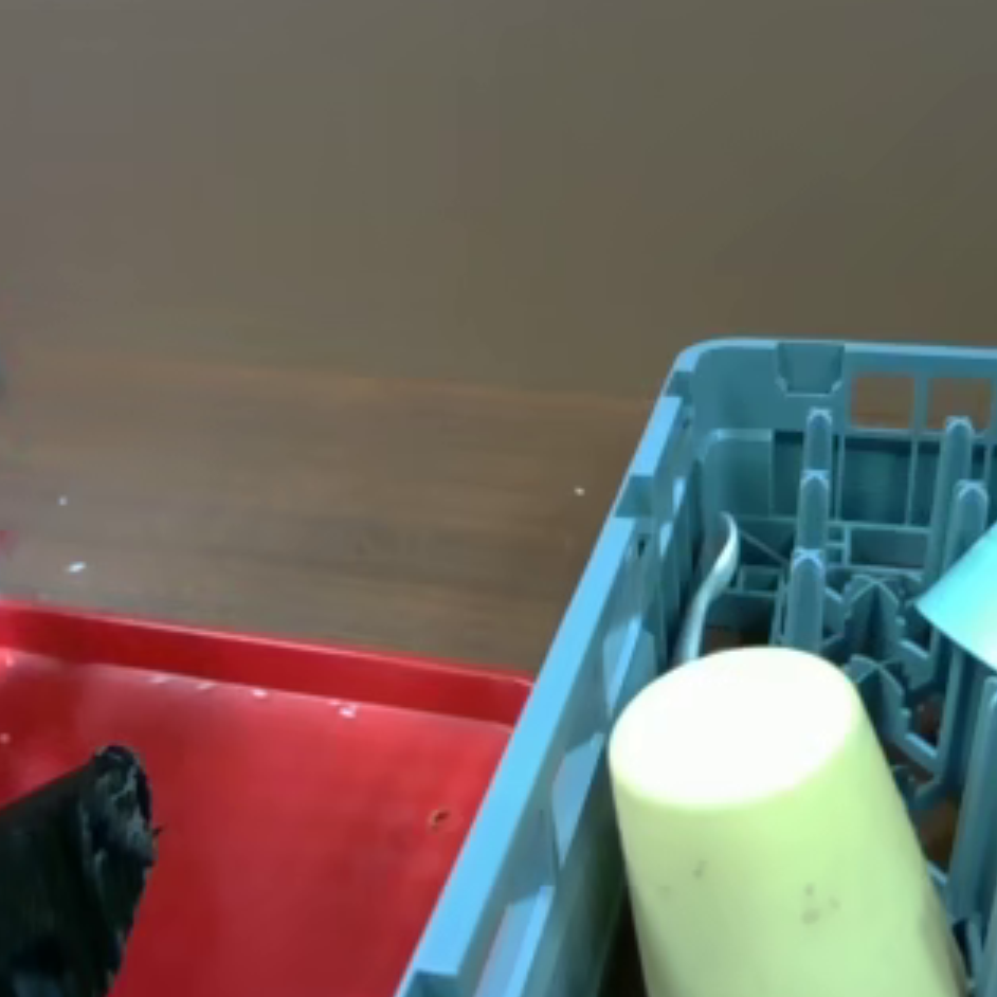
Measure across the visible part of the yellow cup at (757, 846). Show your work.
Actual span ≈ 6.2 cm
Edges: (628, 871), (906, 818)
Span in pixels = √((906 − 628)² + (871 − 818)²) = 283 px
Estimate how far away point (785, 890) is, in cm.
20.5
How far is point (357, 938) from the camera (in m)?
0.298
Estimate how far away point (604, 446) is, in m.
0.598
